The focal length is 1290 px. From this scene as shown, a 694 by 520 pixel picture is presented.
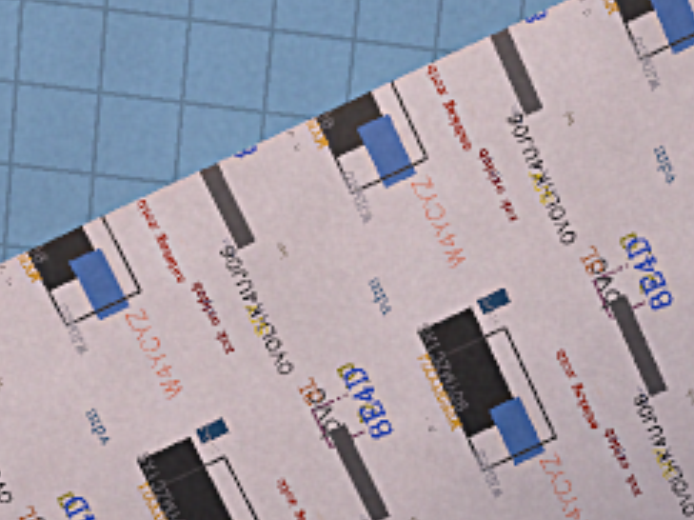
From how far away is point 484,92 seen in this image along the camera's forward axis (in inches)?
8.81

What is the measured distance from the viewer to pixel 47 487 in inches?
9.27

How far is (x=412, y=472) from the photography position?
0.762ft

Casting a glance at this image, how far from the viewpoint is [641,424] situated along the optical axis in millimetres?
230

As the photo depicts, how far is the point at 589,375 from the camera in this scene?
0.751 ft

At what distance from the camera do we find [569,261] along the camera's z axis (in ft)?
0.743
